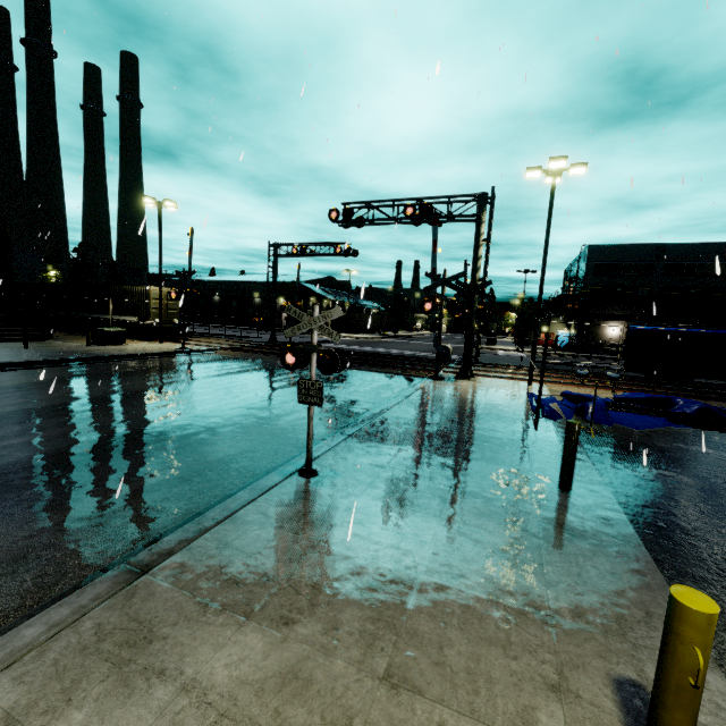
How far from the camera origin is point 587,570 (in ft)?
13.5

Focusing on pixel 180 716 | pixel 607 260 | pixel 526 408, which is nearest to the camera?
pixel 180 716

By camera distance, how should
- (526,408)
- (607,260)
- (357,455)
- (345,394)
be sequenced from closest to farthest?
(357,455)
(526,408)
(345,394)
(607,260)

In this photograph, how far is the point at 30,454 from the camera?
22.6ft

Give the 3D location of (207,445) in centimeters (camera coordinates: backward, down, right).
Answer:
(-791, 179, -340)

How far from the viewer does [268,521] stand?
4.70 metres

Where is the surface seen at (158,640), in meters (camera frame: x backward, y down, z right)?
(-2.93, 2.24, -1.65)

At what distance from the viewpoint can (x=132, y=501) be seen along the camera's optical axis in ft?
17.9

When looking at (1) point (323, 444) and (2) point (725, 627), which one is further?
(1) point (323, 444)

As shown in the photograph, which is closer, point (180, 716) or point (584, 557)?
point (180, 716)

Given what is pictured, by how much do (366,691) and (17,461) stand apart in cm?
745

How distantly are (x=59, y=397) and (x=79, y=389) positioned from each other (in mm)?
1191

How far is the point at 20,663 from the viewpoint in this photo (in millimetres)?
2678

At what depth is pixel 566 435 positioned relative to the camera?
6062mm

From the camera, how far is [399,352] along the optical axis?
34.5 meters

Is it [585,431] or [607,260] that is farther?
[607,260]

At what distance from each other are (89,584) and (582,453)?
881cm

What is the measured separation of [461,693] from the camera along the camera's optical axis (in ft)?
8.70

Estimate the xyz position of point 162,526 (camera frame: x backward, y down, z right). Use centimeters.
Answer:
(-488, 220, -269)

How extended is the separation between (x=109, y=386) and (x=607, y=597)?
14872 millimetres

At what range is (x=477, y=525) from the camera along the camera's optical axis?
489 centimetres

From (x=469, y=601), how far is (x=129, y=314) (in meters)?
32.1

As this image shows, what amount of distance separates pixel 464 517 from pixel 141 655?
3.87 metres
